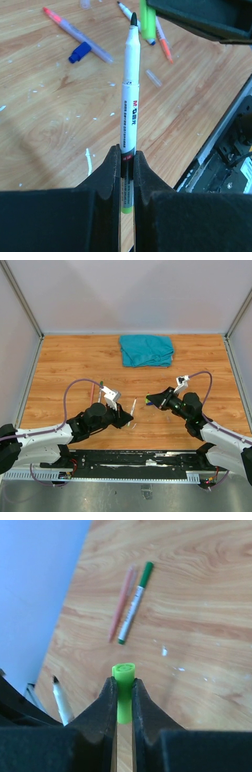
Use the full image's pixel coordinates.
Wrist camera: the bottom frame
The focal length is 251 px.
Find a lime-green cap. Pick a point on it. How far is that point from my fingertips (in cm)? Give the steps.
Where the fingertips would meet: at (117, 683), depth ≈ 14.9 cm
Lime-green cap: at (123, 694), depth ≈ 13.5 cm
Ahead = object depth − fingertip depth = 13.5 − 14.9 = -1.4 cm
Right of the fingertips ≈ 0.4 cm
Down from the fingertips ≈ 0.4 cm
Straight-line distance = √(ahead² + right² + down²) = √((-1.4)² + 0.4² + 0.4²) = 1.5 cm
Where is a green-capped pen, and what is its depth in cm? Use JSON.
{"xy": [135, 604], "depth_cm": 40.9}
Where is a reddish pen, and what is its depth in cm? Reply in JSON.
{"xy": [122, 604], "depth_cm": 44.4}
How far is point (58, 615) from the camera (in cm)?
78.0
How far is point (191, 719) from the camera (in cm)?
27.2
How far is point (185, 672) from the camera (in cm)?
29.6
